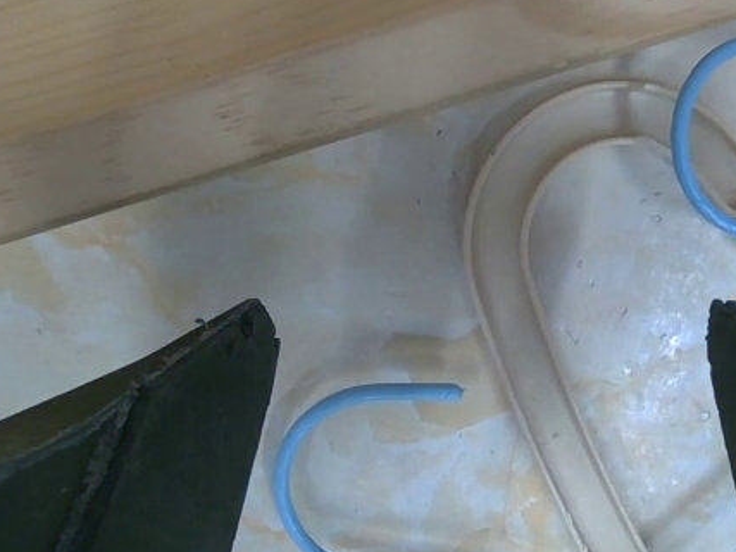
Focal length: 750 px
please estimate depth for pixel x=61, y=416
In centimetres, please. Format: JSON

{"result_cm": 10}

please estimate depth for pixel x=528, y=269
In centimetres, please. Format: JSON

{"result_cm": 19}

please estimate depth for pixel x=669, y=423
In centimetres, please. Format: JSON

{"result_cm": 19}

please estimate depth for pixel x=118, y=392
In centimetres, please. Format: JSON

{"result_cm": 10}

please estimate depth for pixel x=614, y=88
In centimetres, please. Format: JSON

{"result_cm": 18}

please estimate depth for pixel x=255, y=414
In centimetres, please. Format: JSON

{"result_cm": 14}

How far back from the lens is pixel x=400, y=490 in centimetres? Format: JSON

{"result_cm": 20}

